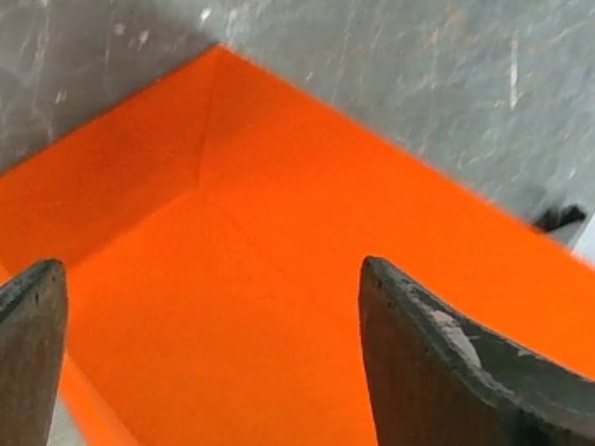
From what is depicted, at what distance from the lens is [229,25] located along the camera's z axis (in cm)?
25.9

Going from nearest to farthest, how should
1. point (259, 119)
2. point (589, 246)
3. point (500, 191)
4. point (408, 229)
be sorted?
point (408, 229), point (259, 119), point (500, 191), point (589, 246)

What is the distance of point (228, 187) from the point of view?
0.226 m

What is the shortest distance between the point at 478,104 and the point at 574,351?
0.928 feet

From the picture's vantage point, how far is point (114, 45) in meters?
0.225

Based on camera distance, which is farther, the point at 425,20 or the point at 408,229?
the point at 425,20

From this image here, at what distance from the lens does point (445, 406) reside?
0.314 feet

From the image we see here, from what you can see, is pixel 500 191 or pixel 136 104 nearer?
pixel 136 104

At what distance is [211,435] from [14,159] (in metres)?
0.108

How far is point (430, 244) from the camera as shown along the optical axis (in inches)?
8.13

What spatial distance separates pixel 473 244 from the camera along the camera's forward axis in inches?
8.05

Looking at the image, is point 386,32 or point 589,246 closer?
point 386,32

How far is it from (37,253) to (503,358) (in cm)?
15.1

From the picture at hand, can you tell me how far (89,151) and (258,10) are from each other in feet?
0.282

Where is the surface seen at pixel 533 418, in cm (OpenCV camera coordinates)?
(2.3, 1.9, 7.4)

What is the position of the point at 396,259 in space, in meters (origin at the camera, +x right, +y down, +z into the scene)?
(0.027, 0.010, 0.206)

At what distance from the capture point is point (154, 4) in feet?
0.751

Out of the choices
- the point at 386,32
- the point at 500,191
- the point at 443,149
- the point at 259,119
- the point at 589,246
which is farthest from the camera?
the point at 589,246

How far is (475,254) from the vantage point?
203 millimetres

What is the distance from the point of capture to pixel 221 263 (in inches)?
8.29

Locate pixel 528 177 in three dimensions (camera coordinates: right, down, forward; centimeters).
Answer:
(17.9, -3.6, 58.8)

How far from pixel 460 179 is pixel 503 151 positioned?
0.166 feet

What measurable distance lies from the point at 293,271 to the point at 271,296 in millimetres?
10
